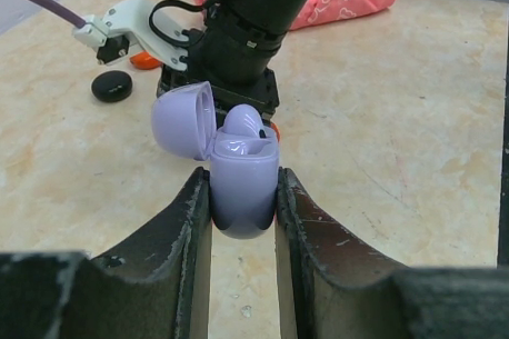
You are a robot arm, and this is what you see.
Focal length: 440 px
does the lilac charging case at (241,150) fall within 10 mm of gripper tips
No.
